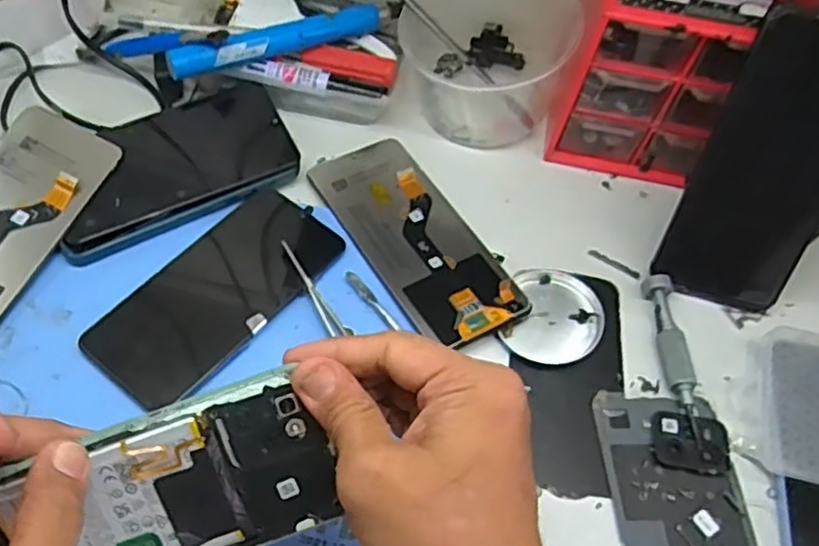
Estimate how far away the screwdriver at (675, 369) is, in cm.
42.2
